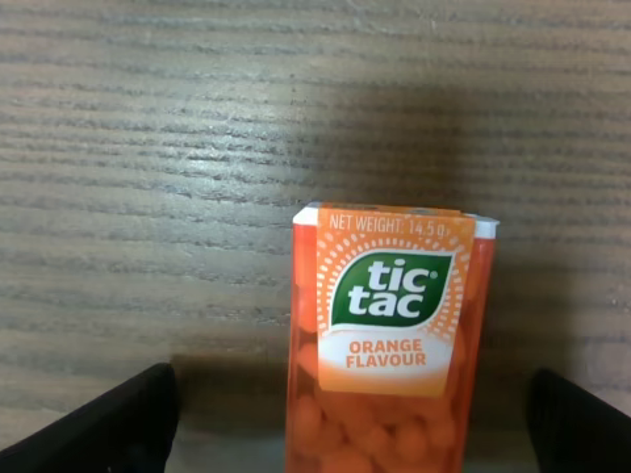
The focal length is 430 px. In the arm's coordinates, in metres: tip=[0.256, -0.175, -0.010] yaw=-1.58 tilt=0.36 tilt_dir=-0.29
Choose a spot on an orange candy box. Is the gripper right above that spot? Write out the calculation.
Orange candy box: pixel (392, 344)
Going straight down, the gripper lands at: (345, 393)
Gap right in the image ≈ 0.007 m
Gap up in the image ≈ 0.019 m
Image right, in the arm's axes = (cos(yaw), sin(yaw)) = (cos(-1.58), sin(-1.58)) = (-0.009, -1.000)
Image up, in the arm's axes = (-sin(yaw), cos(yaw)) = (1.000, -0.009)
Move = gap right × image right + gap up × image up = 0.007 × (-0.009, -1.000) + 0.019 × (1.000, -0.009) = (0.019, -0.007) m
Target = tip + move = (0.256, -0.175) + (0.019, -0.007) = (0.275, -0.182) m
Length of the move = √(0.019² + (-0.007)²) = 0.02025 m
Lined up (within 0.02 m)? 0.02025 ≥ 0.02, so no
